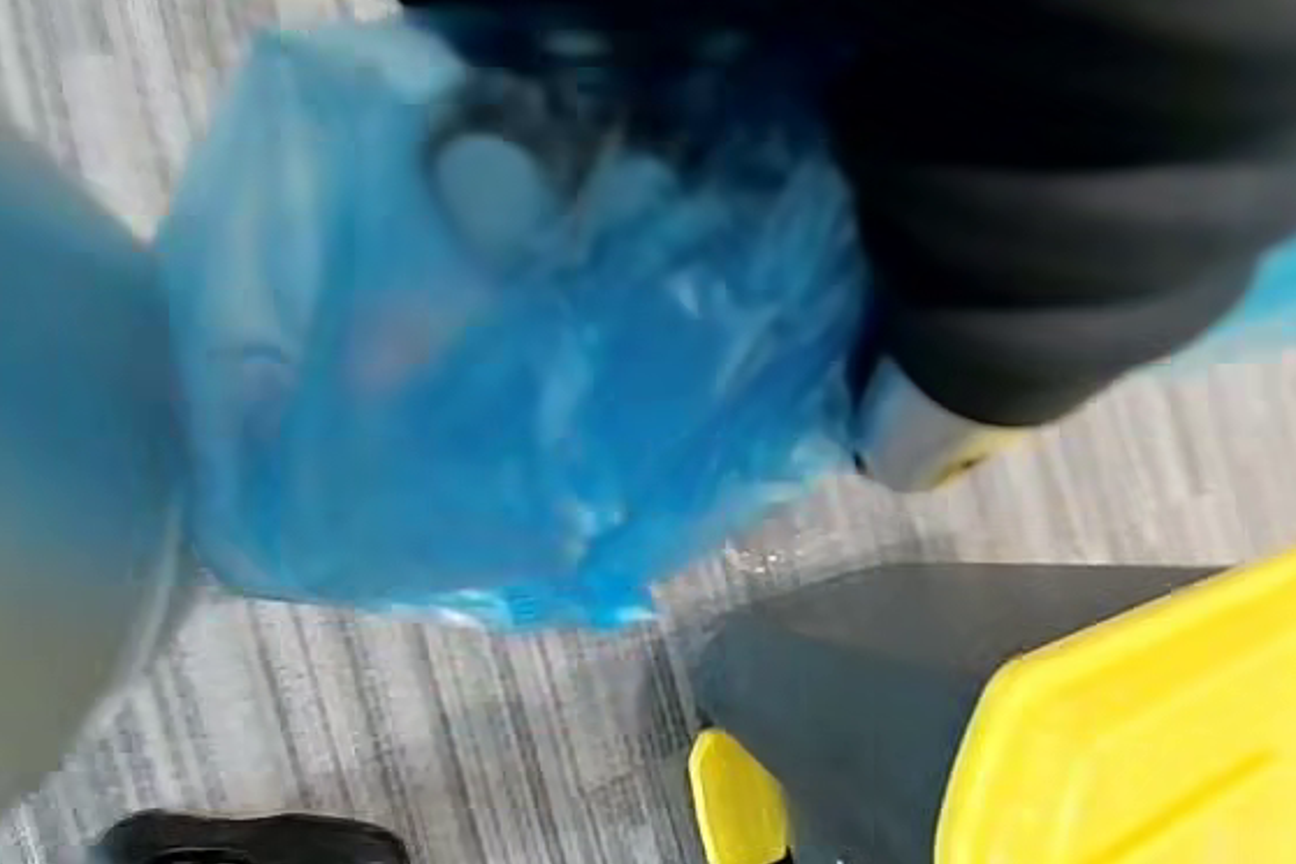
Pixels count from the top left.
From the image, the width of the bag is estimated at 77mm.
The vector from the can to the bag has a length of 285mm.
